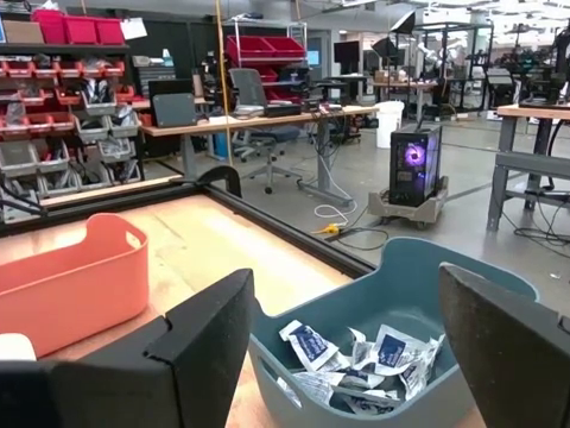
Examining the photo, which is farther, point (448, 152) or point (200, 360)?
point (448, 152)

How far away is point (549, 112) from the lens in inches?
77.74

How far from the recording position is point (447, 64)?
5.28 metres

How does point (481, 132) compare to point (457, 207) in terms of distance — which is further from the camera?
point (481, 132)

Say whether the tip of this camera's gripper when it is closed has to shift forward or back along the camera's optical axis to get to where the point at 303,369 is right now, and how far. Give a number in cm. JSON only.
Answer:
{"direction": "forward", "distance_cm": 19.5}

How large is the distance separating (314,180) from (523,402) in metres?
3.87

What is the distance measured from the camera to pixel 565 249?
229.8 cm

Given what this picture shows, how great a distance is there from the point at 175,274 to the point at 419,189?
2443 millimetres

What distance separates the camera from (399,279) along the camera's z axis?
375 mm

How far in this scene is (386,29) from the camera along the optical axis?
18.213ft

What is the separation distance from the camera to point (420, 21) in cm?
529.7

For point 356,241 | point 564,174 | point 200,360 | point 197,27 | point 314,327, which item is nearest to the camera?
point 200,360

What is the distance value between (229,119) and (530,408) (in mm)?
2815

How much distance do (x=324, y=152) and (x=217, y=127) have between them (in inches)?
46.02

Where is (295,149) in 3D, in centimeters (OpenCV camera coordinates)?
(14.1, -86.1, 511.2)

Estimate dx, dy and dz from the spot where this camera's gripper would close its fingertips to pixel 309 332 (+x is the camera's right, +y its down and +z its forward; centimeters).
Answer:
(0.4, 7.7, 20.3)

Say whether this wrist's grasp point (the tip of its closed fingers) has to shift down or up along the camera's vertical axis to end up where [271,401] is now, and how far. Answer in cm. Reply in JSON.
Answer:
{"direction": "down", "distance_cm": 11.4}

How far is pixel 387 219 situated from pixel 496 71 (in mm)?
3471

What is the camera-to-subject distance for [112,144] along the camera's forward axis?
2.31 meters

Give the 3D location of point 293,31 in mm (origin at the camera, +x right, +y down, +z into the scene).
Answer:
(127, -2499, 5244)

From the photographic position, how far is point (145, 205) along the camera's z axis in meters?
0.76

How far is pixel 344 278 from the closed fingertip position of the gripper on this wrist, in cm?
36.0

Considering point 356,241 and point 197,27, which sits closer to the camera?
point 356,241

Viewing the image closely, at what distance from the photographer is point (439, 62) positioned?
17.383 ft

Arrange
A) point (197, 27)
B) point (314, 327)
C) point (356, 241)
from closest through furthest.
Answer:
1. point (314, 327)
2. point (356, 241)
3. point (197, 27)

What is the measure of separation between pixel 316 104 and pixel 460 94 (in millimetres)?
3255

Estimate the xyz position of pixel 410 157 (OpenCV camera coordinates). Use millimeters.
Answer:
(875, -393, 2622)
